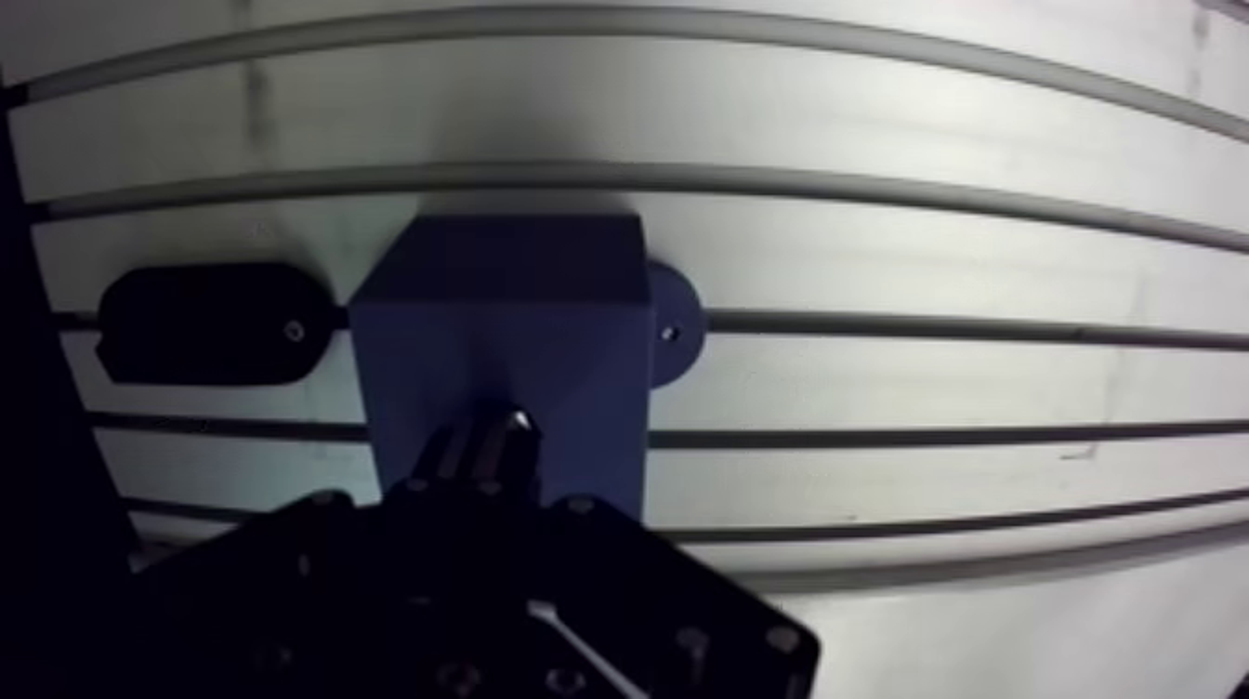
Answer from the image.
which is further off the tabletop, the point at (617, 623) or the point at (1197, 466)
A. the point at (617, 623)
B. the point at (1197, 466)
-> A.
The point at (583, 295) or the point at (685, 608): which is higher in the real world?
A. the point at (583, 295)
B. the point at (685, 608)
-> B.
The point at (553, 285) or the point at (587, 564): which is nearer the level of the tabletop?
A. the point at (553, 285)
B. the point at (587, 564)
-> A.
